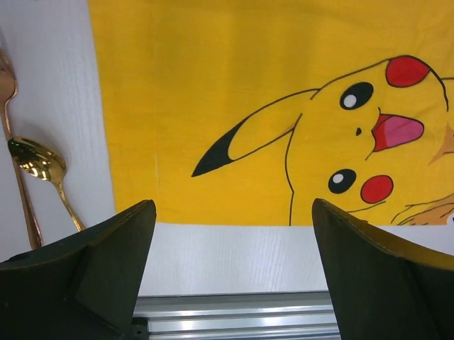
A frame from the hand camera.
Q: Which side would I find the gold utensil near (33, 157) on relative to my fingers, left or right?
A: Left.
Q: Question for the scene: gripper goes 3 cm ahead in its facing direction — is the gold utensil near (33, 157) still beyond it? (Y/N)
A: Y.
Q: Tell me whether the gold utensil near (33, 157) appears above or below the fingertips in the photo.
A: Above.
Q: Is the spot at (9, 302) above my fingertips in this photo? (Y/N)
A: N.
